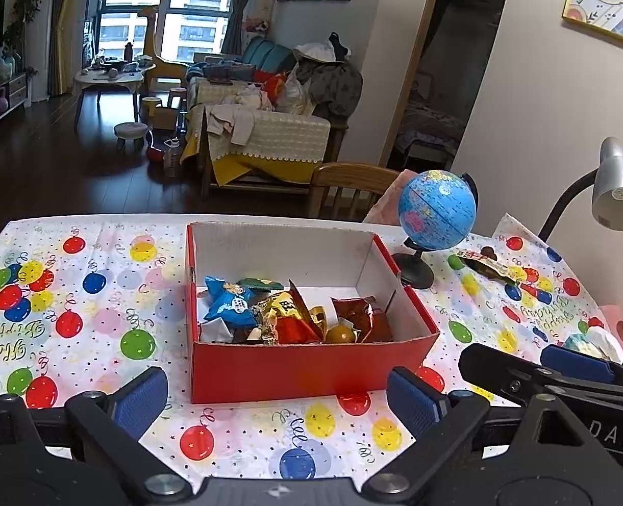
Point to a loose snack packet, then give the depth in centimetres.
Answer: (489, 264), 76 cm
distance from the spot at pixel (325, 16) to the spot at pixel (247, 439), in centimetres? Round it.
Answer: Approximately 293 cm
Is the separation between the blue globe and the camera under 100 cm? Answer yes or no.
Answer: Yes
